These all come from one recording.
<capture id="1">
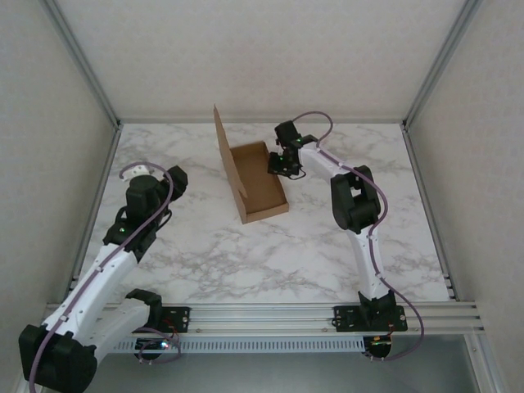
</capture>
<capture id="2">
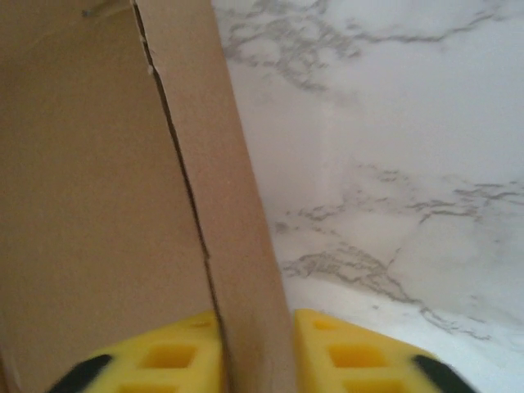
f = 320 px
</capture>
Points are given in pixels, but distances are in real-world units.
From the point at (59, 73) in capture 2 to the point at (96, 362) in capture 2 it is 11.7 cm.
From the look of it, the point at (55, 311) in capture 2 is 14.6 cm from the camera.
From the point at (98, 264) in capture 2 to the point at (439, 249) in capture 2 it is 12.8 cm.
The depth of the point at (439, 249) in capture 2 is 9.6 cm.
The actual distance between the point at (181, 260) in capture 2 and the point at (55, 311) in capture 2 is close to 7.5 cm.
